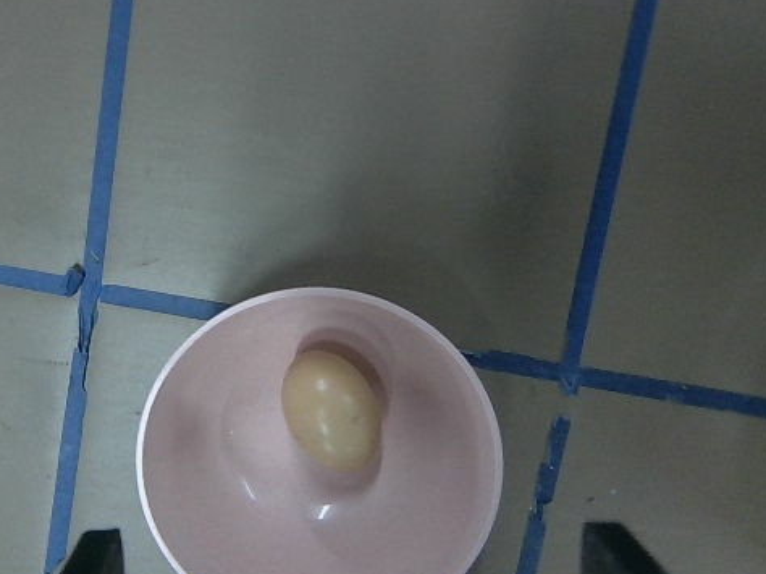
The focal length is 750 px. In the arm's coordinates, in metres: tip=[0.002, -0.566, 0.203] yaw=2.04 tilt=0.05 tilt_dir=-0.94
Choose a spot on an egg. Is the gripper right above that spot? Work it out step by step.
Egg: at (333, 405)
Going straight down, the gripper lands at: (333, 353)
Offset right in the image ≈ 0.000 m
Offset up in the image ≈ -0.021 m
Image right, in the arm's axes = (cos(yaw), sin(yaw)) = (cos(2.04), sin(2.04)) = (-0.452, 0.892)
Image up, in the arm's axes = (-sin(yaw), cos(yaw)) = (-0.892, -0.452)
Move = offset right × image right + offset up × image up = 0.000 × (-0.452, 0.892) + (-0.021) × (-0.892, -0.452) = (0.019, 0.009) m
Target = tip + move = (0.002, -0.566) + (0.019, 0.009) = (0.021, -0.557) m
Distance to move = √(0.019² + 0.009²) = 0.021 m
Lined up (within 0.02 m)? 0.021 ≥ 0.02, so no
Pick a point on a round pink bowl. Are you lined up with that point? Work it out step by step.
Round pink bowl: at (307, 550)
Going straight down, the gripper lands at: (333, 353)
Offset right in the image ≈ -0.013 m
Offset up in the image ≈ -0.096 m
Image right, in the arm's axes = (cos(yaw), sin(yaw)) = (cos(2.04), sin(2.04)) = (-0.452, 0.892)
Image up, in the arm's axes = (-sin(yaw), cos(yaw)) = (-0.892, -0.452)
Move = offset right × image right + offset up × image up = -0.013 × (-0.452, 0.892) + (-0.096) × (-0.892, -0.452) = (0.092, 0.032) m
Target = tip + move = (0.002, -0.566) + (0.092, 0.032) = (0.094, -0.534) m
Distance to move = √(0.092² + 0.032²) = 0.097 m
Lined up (within 0.02 m)? 0.097 ≥ 0.02, so no
